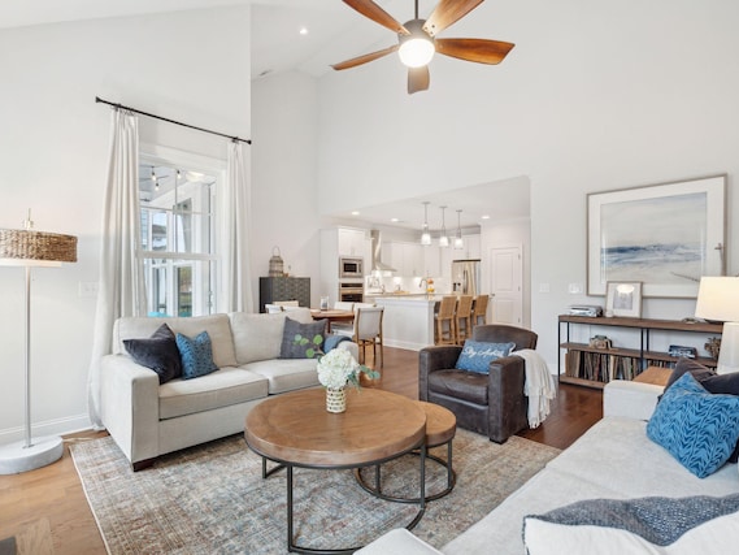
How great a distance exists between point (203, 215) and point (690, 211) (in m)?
5.22

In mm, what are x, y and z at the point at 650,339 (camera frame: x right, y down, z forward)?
(3109, 690, 4345)

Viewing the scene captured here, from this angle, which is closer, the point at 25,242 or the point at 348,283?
the point at 25,242

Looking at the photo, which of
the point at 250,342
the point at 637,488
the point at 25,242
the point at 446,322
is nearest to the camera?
the point at 637,488

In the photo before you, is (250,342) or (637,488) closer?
(637,488)

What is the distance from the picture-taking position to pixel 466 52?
2.83 metres

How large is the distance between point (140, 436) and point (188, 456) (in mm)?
403

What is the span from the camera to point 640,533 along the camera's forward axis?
2.52 ft

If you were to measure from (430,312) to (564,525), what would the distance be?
5987 mm

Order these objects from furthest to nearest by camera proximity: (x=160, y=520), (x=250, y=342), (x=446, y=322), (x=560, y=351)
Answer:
(x=446, y=322)
(x=560, y=351)
(x=250, y=342)
(x=160, y=520)

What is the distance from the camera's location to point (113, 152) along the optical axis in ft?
11.9

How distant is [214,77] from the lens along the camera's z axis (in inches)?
173

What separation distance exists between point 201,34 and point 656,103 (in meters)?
4.91

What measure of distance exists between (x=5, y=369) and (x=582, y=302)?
5672 mm

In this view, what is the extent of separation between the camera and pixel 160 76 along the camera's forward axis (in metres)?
3.98

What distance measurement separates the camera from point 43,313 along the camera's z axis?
10.7ft

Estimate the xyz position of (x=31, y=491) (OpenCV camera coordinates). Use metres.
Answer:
(-2.05, 1.30, 2.42)

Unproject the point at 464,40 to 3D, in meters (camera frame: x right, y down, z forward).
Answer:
(0.65, -1.63, 2.72)

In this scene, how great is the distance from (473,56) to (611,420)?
2.58 meters

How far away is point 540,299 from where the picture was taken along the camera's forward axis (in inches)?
200

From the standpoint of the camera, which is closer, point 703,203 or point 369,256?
point 703,203

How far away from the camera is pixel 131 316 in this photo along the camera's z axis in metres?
3.63

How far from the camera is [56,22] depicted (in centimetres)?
334
